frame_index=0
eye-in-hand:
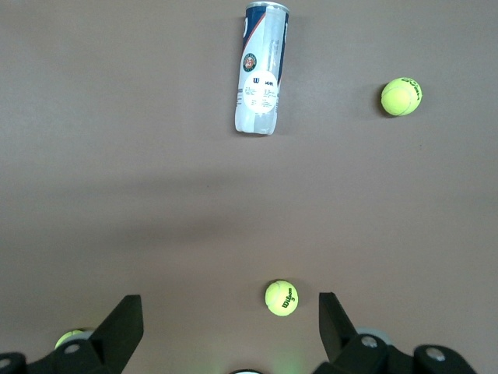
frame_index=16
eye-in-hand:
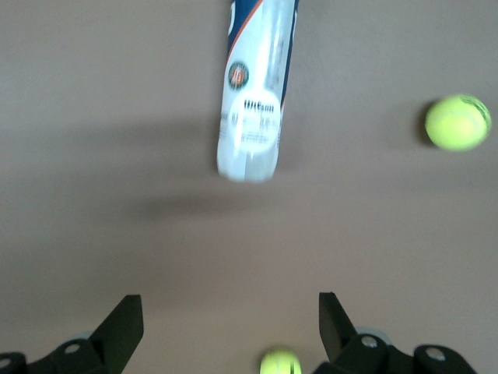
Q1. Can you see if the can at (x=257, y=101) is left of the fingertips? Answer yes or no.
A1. no

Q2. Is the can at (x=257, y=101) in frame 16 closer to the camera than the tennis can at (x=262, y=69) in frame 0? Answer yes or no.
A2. yes

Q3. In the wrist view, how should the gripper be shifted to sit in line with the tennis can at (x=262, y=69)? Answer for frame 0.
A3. right 0.034 m, up 0.216 m

